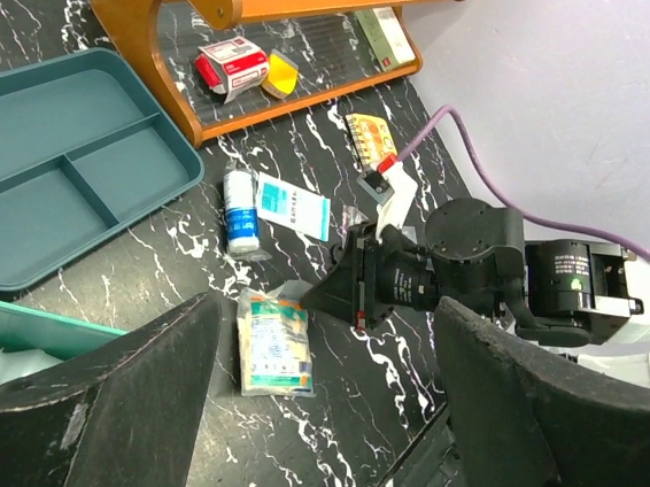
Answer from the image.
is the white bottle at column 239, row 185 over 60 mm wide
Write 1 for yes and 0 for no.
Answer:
0
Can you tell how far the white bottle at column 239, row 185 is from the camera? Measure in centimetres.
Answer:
Roughly 47.2 cm from the viewpoint.
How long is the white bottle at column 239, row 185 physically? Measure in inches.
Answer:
I'd say 3.8 in.
